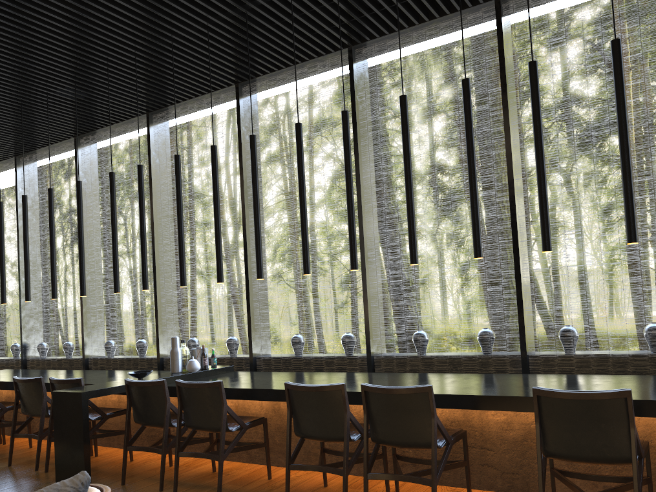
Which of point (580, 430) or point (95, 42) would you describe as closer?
point (580, 430)

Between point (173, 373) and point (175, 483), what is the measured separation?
144 cm

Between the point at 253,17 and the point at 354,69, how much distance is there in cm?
120

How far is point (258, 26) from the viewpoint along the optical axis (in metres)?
5.46

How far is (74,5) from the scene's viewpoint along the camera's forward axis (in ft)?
16.3

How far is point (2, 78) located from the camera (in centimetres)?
628

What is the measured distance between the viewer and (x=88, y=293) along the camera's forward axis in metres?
8.05

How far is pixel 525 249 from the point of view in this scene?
16.9ft

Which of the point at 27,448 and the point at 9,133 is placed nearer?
the point at 27,448

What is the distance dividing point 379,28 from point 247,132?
194 cm

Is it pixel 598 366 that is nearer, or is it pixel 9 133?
pixel 598 366

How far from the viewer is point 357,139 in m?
5.86

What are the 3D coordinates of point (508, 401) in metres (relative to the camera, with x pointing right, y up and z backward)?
(1.10, -0.95, -3.42)

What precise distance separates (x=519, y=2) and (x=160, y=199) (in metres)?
4.68

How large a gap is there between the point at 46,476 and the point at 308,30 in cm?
468

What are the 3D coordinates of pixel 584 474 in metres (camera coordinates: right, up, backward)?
(1.43, -1.27, -3.12)

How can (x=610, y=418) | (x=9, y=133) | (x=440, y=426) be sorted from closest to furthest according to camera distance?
(x=610, y=418) < (x=440, y=426) < (x=9, y=133)

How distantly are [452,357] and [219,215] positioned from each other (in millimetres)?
2506

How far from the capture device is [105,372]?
6579mm

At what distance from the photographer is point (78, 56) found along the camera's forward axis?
19.1ft

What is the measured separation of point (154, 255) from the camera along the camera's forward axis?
7.31 metres

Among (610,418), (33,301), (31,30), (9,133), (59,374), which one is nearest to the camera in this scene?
(610,418)

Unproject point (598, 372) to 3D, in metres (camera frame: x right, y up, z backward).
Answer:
(2.21, -1.04, -4.62)
